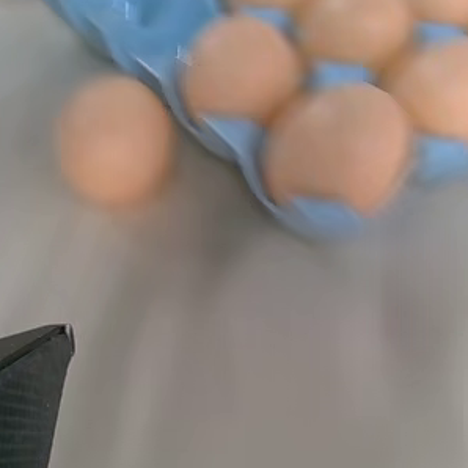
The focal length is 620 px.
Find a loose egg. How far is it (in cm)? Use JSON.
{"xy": [117, 138], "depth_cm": 20.0}
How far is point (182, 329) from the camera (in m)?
0.19
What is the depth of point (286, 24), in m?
0.24
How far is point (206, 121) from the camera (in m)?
0.21
